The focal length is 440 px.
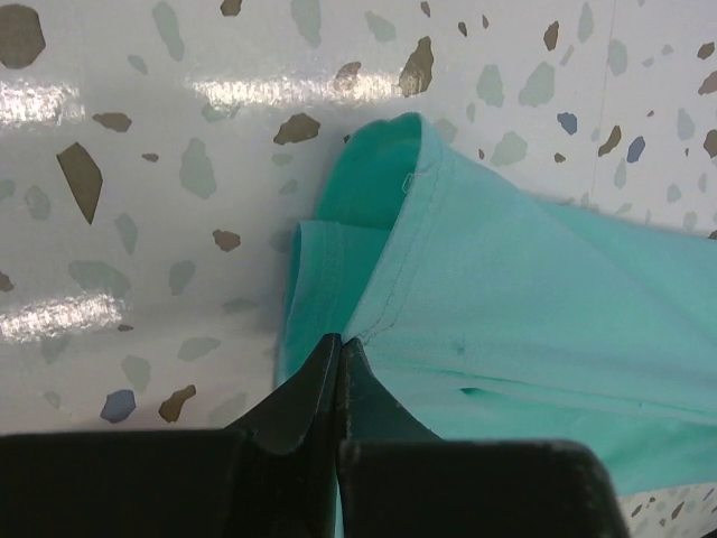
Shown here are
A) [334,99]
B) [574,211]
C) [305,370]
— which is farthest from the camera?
[574,211]

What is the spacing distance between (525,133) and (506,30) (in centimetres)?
4.8

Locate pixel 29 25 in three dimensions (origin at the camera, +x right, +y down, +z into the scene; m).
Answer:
(-0.103, -0.076, 0.132)

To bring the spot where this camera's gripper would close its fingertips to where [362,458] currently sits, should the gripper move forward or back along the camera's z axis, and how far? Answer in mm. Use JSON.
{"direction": "back", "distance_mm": 116}

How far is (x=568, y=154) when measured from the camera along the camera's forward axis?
0.752 ft

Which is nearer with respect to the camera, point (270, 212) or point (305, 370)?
point (305, 370)

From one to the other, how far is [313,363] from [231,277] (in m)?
0.081

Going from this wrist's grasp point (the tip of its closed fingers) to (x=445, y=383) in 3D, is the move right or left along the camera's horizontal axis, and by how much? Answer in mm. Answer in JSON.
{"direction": "right", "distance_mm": 51}

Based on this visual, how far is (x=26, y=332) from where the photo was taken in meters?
0.156

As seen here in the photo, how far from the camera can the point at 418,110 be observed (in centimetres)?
18.9

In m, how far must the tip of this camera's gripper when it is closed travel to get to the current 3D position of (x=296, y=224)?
0.060

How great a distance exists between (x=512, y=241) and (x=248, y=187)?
0.125 m

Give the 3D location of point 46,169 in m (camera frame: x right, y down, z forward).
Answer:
(-0.107, -0.034, 0.145)

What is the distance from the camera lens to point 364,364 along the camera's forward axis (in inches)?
4.44

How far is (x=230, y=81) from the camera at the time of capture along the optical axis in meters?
0.158

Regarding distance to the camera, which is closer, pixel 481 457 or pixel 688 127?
pixel 481 457

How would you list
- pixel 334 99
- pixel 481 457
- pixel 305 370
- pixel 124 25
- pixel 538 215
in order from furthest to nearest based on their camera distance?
pixel 538 215
pixel 334 99
pixel 124 25
pixel 305 370
pixel 481 457

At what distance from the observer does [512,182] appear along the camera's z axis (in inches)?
8.69

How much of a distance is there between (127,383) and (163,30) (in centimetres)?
13.3

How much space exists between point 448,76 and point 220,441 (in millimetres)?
192

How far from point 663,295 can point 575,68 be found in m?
0.163

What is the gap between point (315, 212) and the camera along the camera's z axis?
0.185 m

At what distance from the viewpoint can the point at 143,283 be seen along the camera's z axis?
167mm

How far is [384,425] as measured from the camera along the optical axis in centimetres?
7.6

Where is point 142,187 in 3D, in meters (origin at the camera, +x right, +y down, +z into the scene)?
(-0.081, -0.031, 0.157)

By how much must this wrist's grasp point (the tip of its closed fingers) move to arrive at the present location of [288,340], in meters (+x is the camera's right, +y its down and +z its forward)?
(-0.026, 0.005, 0.043)

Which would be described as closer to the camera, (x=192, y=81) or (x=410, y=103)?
(x=192, y=81)
